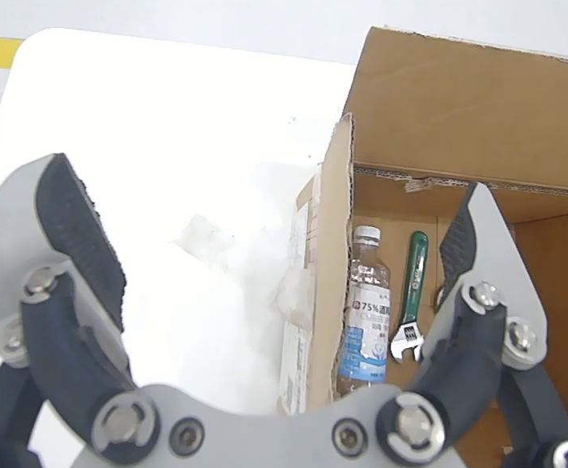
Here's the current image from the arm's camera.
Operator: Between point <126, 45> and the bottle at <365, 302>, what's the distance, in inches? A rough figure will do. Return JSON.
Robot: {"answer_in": 17}
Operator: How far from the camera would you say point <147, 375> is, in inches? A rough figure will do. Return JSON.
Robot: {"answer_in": 17}
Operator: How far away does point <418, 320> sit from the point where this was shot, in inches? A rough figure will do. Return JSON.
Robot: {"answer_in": 19}
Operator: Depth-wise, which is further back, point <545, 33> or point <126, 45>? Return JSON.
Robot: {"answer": "point <545, 33>"}
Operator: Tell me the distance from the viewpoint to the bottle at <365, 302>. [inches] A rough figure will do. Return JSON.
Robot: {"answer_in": 16}
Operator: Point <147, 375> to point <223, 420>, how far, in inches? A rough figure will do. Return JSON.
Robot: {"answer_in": 16}
